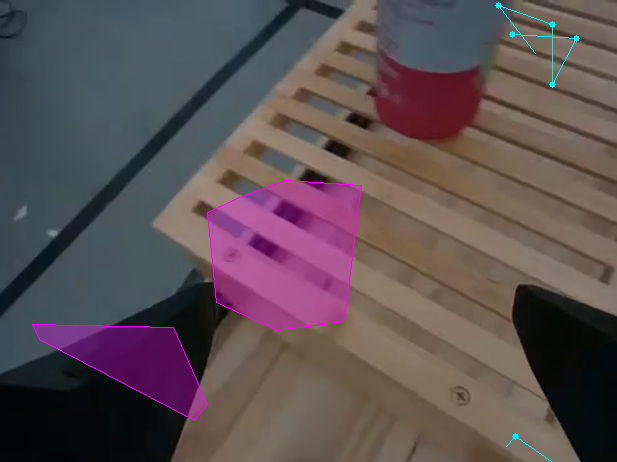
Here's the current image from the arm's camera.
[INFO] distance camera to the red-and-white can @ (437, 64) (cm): 19.9
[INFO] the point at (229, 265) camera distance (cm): 23.8
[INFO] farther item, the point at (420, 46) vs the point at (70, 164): point at (70, 164)
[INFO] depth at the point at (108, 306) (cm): 135.0
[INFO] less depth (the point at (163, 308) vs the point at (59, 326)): point at (163, 308)
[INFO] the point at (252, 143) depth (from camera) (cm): 27.7
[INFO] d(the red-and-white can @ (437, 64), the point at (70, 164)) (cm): 176.5
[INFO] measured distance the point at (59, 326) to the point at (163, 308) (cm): 148.6
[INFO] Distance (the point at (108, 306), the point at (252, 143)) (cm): 126.1
